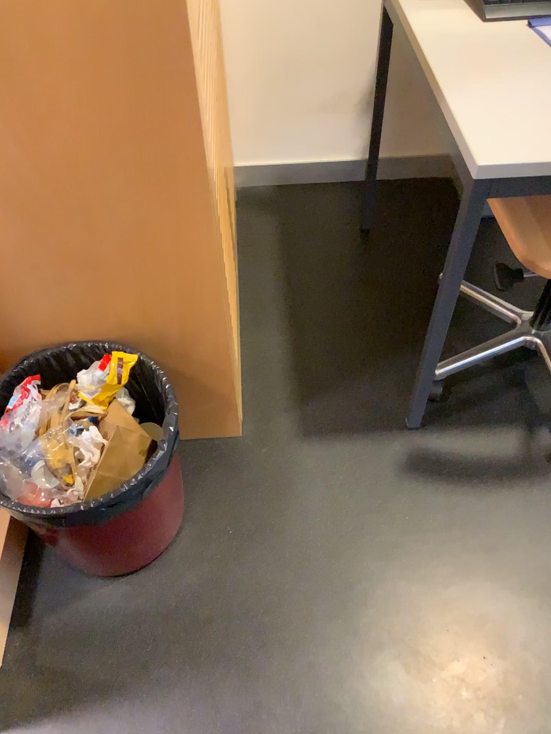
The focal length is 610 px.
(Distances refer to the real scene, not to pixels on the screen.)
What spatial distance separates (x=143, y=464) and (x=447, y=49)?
0.97 meters

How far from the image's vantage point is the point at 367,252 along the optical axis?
1.90 m

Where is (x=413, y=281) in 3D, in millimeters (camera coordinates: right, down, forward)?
(414, -234, 1815)

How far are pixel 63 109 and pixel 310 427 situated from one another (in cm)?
91

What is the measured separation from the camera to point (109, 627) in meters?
1.20

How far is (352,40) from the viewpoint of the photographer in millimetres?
1773

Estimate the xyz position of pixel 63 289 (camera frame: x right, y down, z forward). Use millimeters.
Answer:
(-377, -125, 1089)

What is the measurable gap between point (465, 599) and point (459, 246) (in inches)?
27.5

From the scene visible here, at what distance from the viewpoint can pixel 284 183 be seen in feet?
6.95

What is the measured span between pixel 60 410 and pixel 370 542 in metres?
0.69

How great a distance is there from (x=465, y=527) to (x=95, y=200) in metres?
0.99

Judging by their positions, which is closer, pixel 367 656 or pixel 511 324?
pixel 367 656

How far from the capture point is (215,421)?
1441mm

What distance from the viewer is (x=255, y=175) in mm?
2102

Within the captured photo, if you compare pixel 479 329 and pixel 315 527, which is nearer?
pixel 315 527

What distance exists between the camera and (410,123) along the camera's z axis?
1.97 meters

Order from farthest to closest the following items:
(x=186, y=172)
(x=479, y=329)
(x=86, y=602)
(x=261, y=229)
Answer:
(x=261, y=229) → (x=479, y=329) → (x=86, y=602) → (x=186, y=172)

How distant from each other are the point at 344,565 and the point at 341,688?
0.23m

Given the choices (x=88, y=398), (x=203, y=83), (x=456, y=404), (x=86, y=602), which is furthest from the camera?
(x=456, y=404)

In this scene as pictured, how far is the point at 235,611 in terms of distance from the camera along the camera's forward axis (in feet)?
3.99

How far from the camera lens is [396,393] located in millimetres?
1555

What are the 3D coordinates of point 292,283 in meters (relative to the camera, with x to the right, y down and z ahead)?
(0.06, -0.23, 1.82)

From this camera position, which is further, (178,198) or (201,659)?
(201,659)
